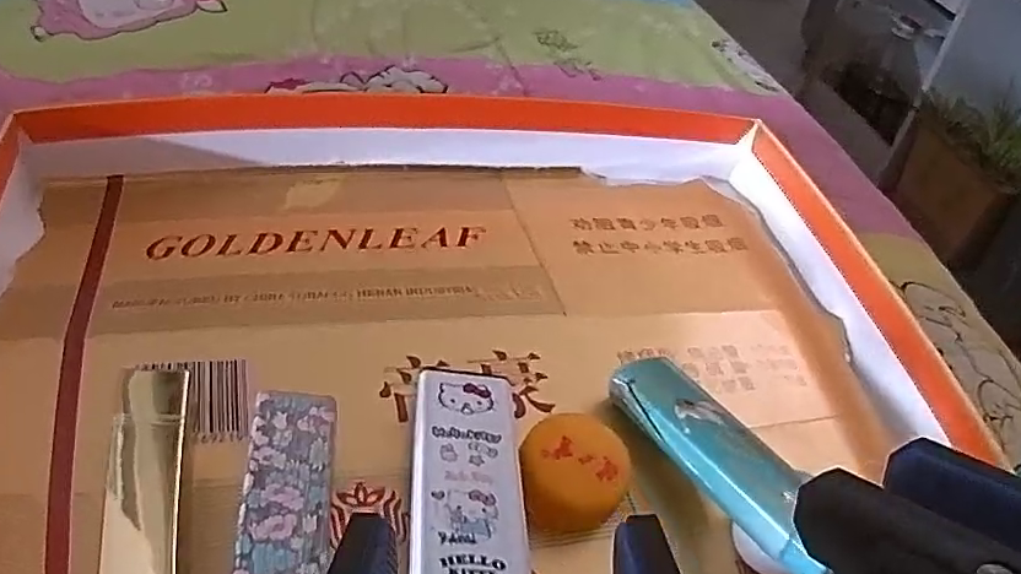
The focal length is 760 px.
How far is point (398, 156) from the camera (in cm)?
27.6
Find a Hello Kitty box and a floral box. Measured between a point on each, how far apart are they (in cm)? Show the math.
Hello Kitty box: at (470, 512), depth ≈ 16.1 cm
Floral box: at (286, 493), depth ≈ 15.7 cm
Difference across the image ≈ 4.0 cm
Depth difference = 16.1 − 15.7 = 0.4 cm
Distance = √(difference across the image² + depth difference²) = √(4.0² + 0.4²) = 4.0 cm
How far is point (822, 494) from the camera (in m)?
0.136
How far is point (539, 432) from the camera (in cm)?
19.1
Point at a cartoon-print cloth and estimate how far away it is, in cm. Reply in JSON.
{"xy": [327, 14], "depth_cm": 37.6}
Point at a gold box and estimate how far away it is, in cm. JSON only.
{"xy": [145, 493], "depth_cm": 15.0}
